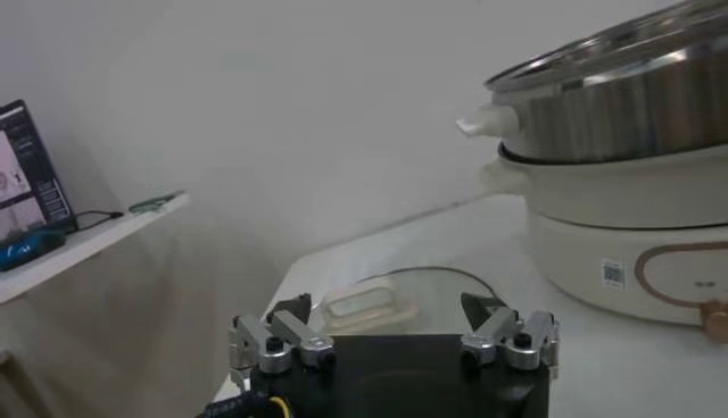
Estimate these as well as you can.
From the camera, how far is point x=544, y=83, in m?
Answer:
0.279 m
In this picture, how far from the camera is point x=32, y=281, in m?
Answer:
0.390 m
Could you check which is nearer to the camera, point x=214, y=358 or point x=488, y=123?
Answer:
point x=488, y=123
Depth ordering question: point x=539, y=359 in front of point x=502, y=113 relative to the camera?
Answer:
yes
depth from camera for point x=596, y=85
Give it in m.
Answer:
0.248 m
